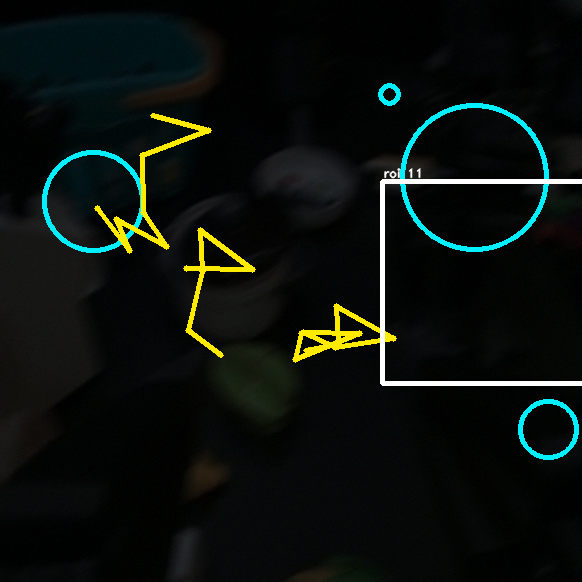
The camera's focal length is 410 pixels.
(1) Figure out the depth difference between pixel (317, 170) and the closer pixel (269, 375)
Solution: 8.9 in
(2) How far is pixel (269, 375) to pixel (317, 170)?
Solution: 11.4 in
